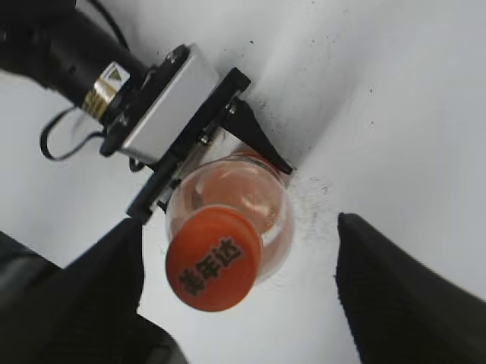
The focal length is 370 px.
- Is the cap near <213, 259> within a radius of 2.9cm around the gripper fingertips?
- yes
